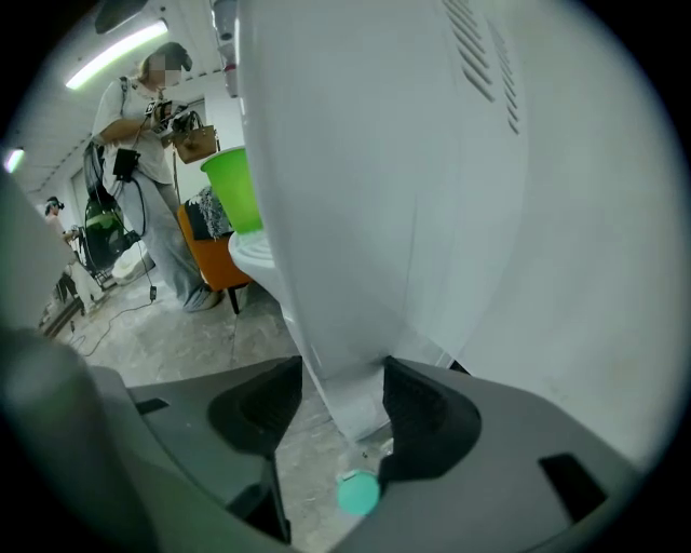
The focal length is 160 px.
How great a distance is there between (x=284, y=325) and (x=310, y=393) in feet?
1.025

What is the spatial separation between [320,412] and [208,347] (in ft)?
1.785

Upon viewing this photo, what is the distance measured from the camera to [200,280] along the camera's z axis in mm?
804

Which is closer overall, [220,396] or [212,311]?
[220,396]

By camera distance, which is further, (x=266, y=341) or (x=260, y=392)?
(x=266, y=341)

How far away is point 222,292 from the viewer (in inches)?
35.66

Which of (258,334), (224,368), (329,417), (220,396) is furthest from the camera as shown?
(258,334)

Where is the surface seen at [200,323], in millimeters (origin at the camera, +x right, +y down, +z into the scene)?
(-730, 225, 673)

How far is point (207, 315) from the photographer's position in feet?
2.371

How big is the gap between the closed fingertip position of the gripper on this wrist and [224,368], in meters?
0.618

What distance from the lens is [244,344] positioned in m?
0.571

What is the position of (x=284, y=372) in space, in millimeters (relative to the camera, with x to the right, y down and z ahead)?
(-28, 46, 72)

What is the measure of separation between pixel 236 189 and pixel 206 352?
0.727 metres

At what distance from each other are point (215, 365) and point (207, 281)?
0.354m

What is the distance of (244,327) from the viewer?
646 millimetres

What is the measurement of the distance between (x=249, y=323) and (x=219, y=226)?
42.8 centimetres

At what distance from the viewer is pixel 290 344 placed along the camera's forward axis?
0.569 m

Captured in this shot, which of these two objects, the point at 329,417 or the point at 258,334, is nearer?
the point at 329,417

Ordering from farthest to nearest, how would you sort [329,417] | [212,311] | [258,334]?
1. [212,311]
2. [258,334]
3. [329,417]

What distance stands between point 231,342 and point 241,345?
5.3 cm

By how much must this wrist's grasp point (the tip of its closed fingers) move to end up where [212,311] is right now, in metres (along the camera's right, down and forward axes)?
(-0.703, 0.121, 0.644)

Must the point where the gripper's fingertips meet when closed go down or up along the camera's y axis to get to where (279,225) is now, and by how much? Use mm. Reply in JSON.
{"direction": "up", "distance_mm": 73}

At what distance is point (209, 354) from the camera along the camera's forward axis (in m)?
0.521

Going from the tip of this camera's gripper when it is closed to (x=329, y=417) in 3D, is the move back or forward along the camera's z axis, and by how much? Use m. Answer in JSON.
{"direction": "forward", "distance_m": 0.245}

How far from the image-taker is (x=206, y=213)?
456mm

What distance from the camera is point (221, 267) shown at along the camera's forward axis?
58.9cm

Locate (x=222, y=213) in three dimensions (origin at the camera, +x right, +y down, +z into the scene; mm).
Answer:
(-417, -233, 477)
